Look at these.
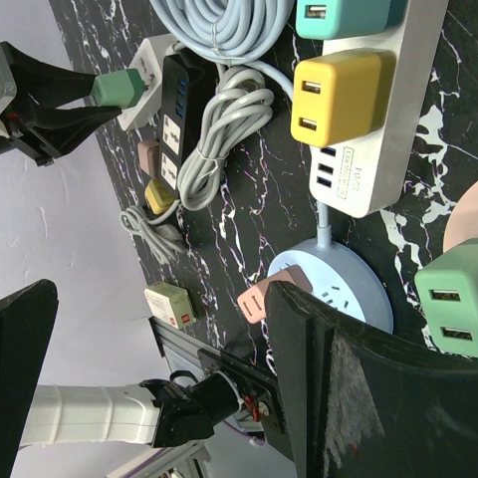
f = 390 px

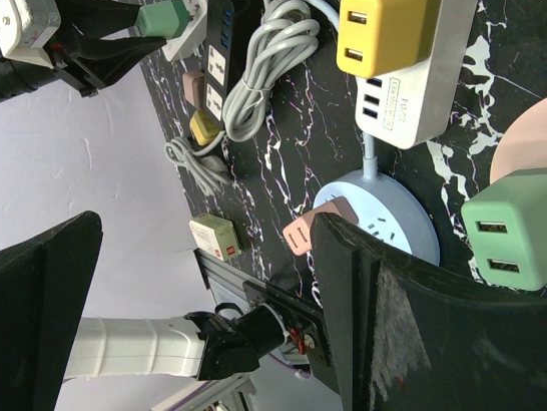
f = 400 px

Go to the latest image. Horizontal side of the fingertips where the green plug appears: left
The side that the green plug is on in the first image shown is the left.
